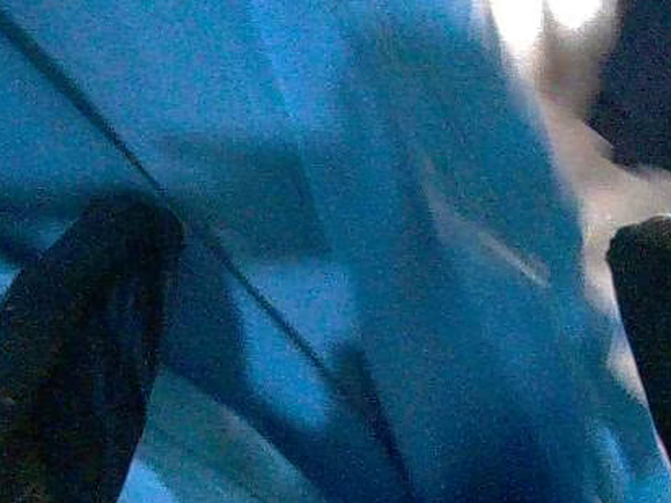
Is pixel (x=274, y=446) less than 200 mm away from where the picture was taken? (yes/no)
yes
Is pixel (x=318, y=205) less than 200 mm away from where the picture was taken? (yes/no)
yes
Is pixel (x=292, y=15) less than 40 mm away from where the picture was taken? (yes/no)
no
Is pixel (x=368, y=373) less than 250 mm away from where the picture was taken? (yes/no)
yes
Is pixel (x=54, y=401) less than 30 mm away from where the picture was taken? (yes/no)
no
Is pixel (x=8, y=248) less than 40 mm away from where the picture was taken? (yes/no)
no
